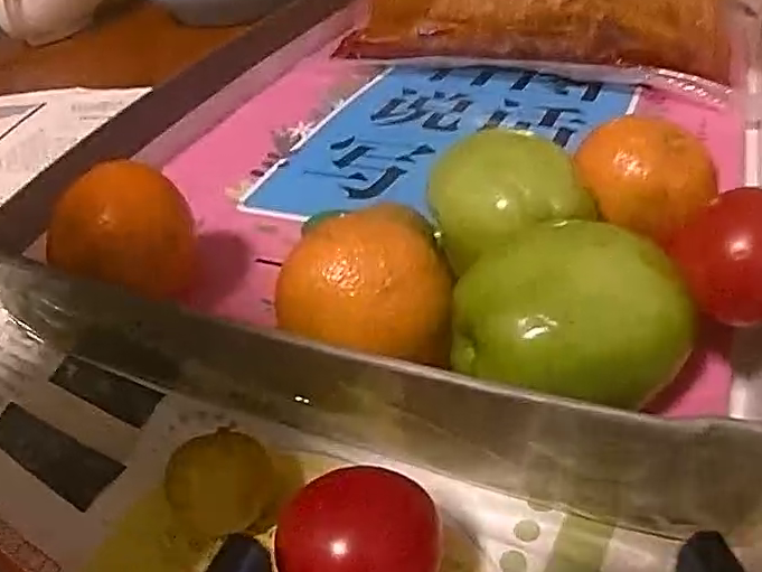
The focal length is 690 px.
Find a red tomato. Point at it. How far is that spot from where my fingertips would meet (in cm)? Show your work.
Where the fingertips would meet: pixel (484, 552), depth ≈ 12.9 cm
Red tomato: pixel (357, 542), depth ≈ 11.6 cm
Forward = object depth - fingertip depth = 11.6 - 12.9 = -1.3 cm
Right of the fingertips ≈ -2.2 cm
Down from the fingertips ≈ -0.5 cm
Straight-line distance = sqrt(forward^2 + right^2 + down^2) = sqrt((-1.3)^2 + (-2.2)^2 + (-0.5)^2) = 2.6 cm
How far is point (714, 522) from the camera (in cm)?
13.3
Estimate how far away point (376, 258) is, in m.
0.139
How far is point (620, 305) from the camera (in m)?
0.128
